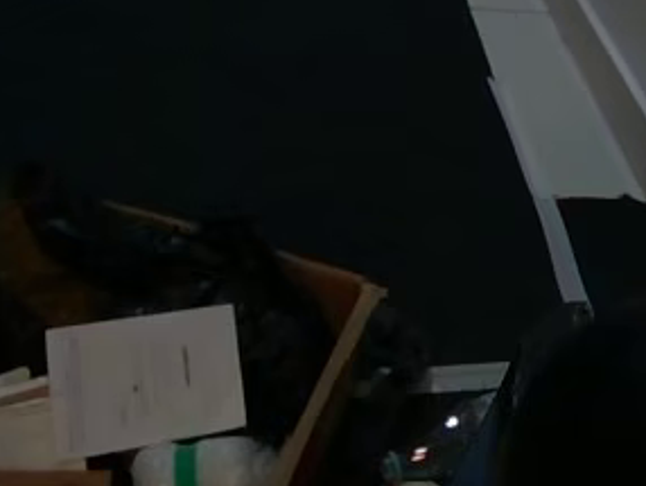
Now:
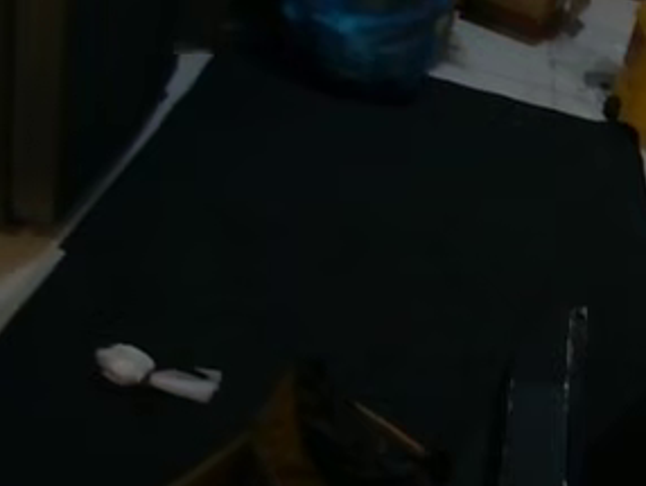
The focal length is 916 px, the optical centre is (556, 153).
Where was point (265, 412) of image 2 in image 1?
[4, 227]
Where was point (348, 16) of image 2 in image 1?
out of view
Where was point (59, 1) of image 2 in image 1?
out of view
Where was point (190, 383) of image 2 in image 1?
out of view
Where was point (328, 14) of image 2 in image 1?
out of view
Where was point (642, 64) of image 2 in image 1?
out of view
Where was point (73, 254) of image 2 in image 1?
out of view
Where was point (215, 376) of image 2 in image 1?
out of view
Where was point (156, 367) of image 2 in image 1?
out of view
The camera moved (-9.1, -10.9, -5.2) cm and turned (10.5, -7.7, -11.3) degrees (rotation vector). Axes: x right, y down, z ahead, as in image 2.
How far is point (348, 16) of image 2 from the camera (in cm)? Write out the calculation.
Match in image 1: out of view, so can't triangulate
Depth by eye ~ 166.5 cm
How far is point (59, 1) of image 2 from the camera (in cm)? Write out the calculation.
Match in image 1: out of view, so can't triangulate
Depth by eye ~ 98.8 cm
